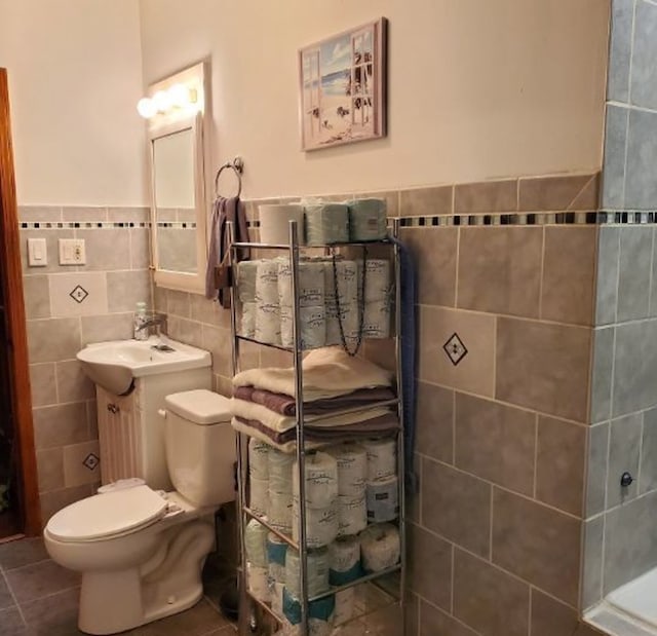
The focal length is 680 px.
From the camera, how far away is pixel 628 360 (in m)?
1.45

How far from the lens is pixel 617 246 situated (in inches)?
54.2

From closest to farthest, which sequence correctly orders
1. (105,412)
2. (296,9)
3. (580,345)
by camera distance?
(580,345) → (296,9) → (105,412)

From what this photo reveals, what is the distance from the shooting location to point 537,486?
1507 millimetres

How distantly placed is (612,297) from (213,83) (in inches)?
69.7

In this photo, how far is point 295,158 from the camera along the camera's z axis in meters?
2.18

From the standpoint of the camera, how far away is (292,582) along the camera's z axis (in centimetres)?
176

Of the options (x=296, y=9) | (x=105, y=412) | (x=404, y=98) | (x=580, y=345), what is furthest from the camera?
(x=105, y=412)

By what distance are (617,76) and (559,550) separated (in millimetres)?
984

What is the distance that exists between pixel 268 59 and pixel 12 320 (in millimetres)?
1578

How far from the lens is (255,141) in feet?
7.77

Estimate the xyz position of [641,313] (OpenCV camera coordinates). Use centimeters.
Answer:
(67, -1, 146)

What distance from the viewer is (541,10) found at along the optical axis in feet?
4.60

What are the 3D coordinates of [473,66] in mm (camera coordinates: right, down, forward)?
(334, -578, 1563)

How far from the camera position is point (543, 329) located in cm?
146

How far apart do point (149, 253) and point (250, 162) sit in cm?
100

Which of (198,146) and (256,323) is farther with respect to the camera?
(198,146)

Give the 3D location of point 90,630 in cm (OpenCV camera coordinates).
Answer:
(-82, 107, 233)

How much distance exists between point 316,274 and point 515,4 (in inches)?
29.3

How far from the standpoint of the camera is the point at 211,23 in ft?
8.27

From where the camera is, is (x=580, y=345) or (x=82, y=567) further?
(x=82, y=567)

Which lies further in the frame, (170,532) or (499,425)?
(170,532)

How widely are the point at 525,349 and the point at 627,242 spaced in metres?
0.31
